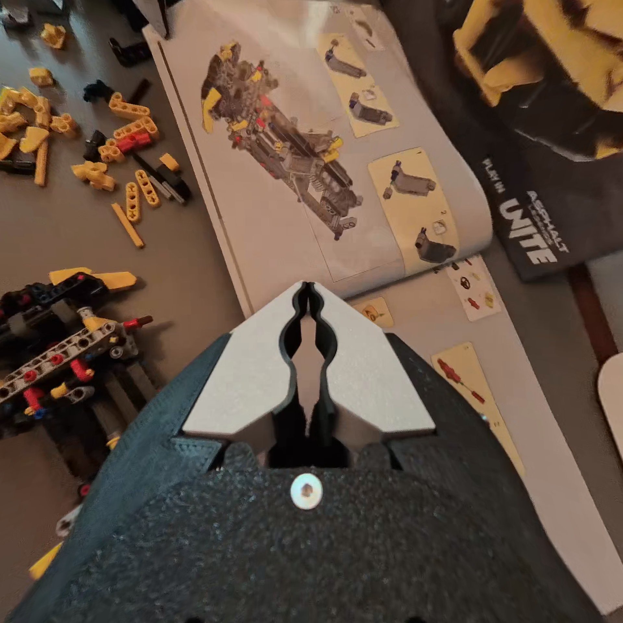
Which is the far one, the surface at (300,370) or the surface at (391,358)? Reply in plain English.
Of the surface at (300,370) and the surface at (391,358), the more remote from the camera is the surface at (300,370).
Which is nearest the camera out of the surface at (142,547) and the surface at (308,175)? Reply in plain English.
The surface at (142,547) and the surface at (308,175) differ in depth, and the closer of them is the surface at (142,547).
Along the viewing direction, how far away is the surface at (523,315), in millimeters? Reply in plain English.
Looking through the camera, the surface at (523,315) is about 209 mm away.
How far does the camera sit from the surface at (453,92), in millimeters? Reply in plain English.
The range from the camera to the surface at (453,92) is 213 mm.
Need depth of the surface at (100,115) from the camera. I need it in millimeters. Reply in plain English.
The distance between the lens and the surface at (100,115) is 214 mm.
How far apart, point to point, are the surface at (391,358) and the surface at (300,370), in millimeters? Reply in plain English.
Going straight from the surface at (391,358) to the surface at (300,370) covers 111 mm.
